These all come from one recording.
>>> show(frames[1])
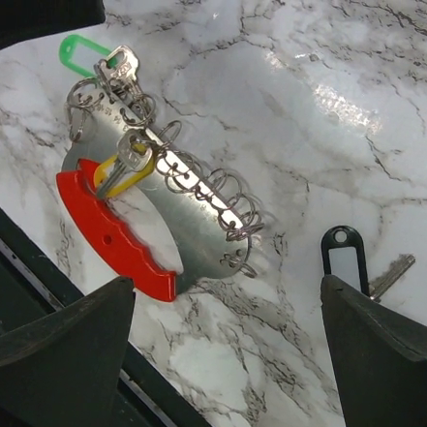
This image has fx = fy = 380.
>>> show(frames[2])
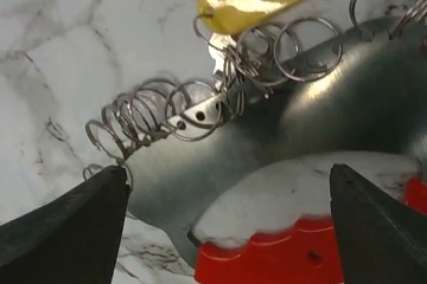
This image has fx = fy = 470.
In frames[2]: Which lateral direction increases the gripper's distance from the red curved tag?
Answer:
left
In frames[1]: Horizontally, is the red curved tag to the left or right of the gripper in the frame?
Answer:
left
